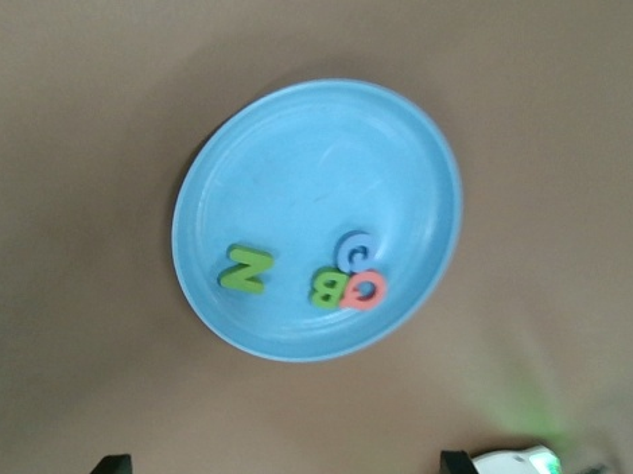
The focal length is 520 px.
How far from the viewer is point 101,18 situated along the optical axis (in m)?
0.285

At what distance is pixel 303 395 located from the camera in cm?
42.7

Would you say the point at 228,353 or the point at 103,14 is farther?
the point at 228,353

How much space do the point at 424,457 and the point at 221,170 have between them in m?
0.356

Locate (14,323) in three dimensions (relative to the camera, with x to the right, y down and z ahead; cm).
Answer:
(-19.5, 5.6, 33.3)

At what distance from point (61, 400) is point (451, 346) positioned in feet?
1.037

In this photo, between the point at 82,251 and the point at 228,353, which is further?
the point at 228,353

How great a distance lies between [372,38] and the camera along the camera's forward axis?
332 millimetres

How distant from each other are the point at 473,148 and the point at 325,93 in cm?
12.8

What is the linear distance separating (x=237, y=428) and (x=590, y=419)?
40.0 centimetres

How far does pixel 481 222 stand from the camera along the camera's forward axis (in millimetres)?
412

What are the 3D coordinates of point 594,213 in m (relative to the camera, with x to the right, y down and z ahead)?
(0.238, -0.020, 0.444)

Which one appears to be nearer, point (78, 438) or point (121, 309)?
point (121, 309)

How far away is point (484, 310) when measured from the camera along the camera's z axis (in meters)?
0.449

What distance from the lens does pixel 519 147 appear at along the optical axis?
395 millimetres

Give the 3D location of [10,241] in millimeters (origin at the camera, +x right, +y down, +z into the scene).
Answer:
(-184, 3, 313)

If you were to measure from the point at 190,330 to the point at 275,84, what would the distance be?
7.08 inches

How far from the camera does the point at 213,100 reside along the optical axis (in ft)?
1.045

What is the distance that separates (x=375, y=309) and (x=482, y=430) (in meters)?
0.219

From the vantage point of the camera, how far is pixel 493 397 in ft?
1.638

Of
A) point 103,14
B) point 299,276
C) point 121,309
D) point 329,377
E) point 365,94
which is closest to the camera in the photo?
point 103,14

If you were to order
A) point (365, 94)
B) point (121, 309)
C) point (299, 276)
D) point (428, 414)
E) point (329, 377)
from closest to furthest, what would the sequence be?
point (365, 94)
point (121, 309)
point (299, 276)
point (329, 377)
point (428, 414)

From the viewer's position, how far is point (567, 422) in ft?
1.811
